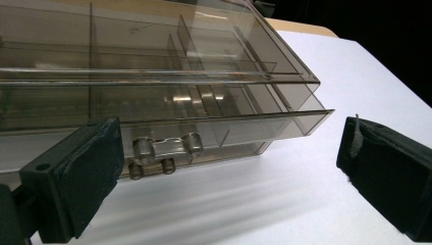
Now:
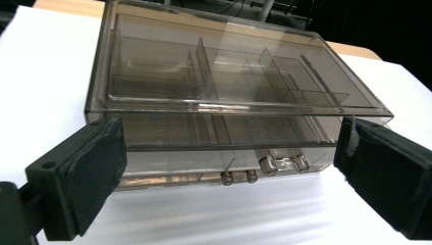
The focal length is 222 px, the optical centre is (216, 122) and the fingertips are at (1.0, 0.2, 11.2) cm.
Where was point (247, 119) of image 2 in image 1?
[131, 91]
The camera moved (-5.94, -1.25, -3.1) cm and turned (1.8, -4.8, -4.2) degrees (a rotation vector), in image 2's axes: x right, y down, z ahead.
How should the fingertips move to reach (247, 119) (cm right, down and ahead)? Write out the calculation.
Same point in image 1: (131, 91)
Lens distortion: small
Without the rotation = (131, 91) rotated by (-1.8, 4.8, 4.2) degrees = (154, 94)
Parallax in x = 154 - 247 = -93 px
Pixels from centre = 154 - 216 = -62 px
Depth = (focal length * move right - pixels from centre * move ahead) / parallax = (222 * (-5.94) - (-62) * (-3.1)) / (-93) = (-1318.68 - 192.2) / (-93) = -1510.88 / (-93) = 16.2 cm
Right of the camera = (x - centre x) * depth / focal length = (247 - 216) * 16.2 / 222 = 2.3 cm
Down from the camera = (y - centre y) * depth / focal length = (119 - 122) * 16.2 / 222 = -0.2 cm
Offset = (right, down, depth) - fingertips = (2.3, -0.2, 16.2) - (1.0, 0.2, 11.2) = (1.3, -0.4, 5.0) cm
Would the fingertips close on that exact spot? no
